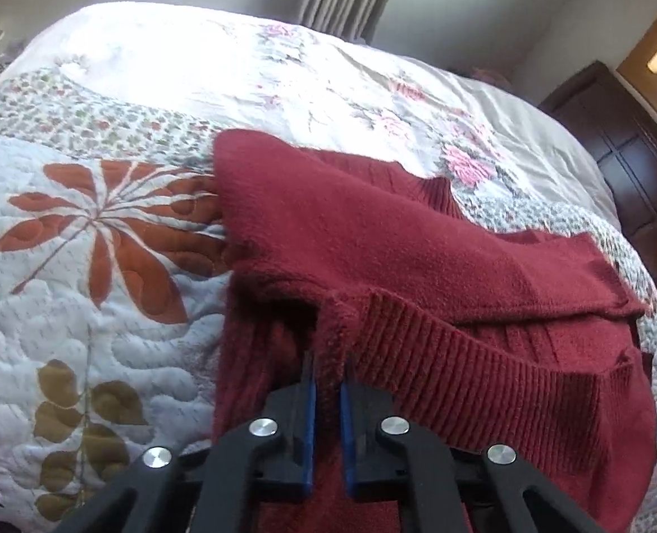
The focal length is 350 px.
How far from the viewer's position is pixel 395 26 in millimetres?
1402

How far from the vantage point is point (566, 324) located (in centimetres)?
23.9

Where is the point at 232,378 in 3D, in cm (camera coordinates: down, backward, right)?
(5.3, -15.2, -4.5)

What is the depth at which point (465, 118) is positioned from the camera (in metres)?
0.859

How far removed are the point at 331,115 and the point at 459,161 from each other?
12.33 inches

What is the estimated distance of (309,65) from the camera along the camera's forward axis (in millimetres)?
788

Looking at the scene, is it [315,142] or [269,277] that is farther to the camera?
[315,142]

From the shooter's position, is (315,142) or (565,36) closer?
(315,142)

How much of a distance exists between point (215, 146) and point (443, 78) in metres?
1.027

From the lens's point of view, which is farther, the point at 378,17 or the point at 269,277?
the point at 378,17

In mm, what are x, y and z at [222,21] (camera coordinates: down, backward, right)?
(-739, -807, -315)

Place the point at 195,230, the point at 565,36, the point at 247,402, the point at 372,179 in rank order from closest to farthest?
the point at 247,402 < the point at 195,230 < the point at 372,179 < the point at 565,36

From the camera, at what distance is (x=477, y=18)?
134.6 cm

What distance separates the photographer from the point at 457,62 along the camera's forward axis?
158.8 centimetres

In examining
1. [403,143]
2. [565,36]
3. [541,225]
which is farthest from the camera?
[565,36]

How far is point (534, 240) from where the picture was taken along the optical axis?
40.6 centimetres

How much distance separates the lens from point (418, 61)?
1012mm

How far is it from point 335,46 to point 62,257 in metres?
0.981

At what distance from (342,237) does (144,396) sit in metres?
0.141

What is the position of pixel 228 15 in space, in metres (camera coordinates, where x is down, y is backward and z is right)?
(-0.790, -0.841, -0.313)

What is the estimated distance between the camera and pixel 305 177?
0.231 metres

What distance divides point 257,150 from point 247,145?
1.3cm

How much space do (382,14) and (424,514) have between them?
182.6cm
